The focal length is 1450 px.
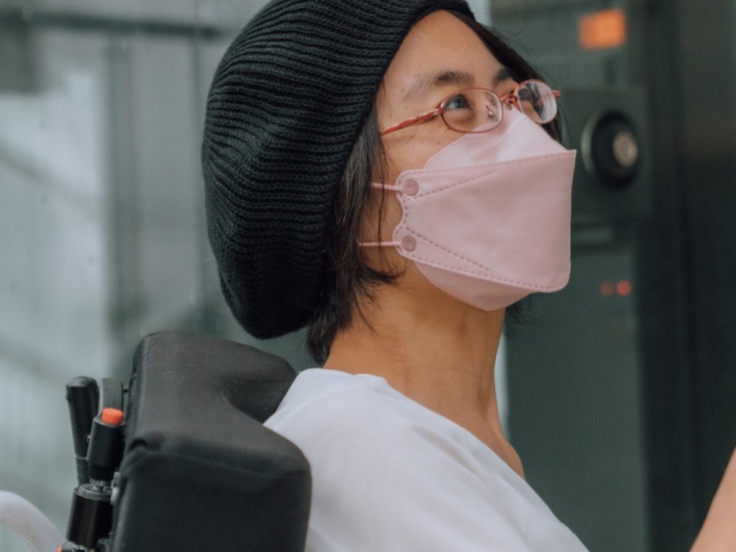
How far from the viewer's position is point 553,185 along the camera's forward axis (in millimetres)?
1491

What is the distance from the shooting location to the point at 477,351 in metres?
1.50

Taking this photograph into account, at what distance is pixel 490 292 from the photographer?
4.81ft

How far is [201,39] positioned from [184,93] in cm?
12

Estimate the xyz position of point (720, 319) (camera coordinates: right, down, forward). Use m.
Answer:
(0.80, 0.10, 3.25)

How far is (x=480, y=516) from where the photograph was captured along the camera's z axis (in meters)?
1.18

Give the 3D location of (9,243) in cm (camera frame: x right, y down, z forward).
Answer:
(-81, -7, 333)

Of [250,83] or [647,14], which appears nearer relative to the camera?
[250,83]

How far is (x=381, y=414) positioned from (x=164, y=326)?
5.97ft

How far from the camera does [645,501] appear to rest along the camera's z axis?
3136mm

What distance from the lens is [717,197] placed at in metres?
3.25

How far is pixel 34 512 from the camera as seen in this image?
153 cm

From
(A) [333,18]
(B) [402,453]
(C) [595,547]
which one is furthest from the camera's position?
(C) [595,547]

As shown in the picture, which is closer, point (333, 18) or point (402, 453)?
point (402, 453)

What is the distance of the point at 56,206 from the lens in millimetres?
3220

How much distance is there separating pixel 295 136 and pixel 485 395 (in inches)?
13.2

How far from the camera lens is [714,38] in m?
3.25

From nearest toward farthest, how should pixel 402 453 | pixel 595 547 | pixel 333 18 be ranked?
1. pixel 402 453
2. pixel 333 18
3. pixel 595 547

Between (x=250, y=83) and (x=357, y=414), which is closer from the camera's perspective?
(x=357, y=414)

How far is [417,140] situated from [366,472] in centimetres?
39

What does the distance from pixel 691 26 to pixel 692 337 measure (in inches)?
27.5

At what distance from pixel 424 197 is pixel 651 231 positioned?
1816 mm

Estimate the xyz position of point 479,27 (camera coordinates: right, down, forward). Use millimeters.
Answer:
(119, -264, 1546)
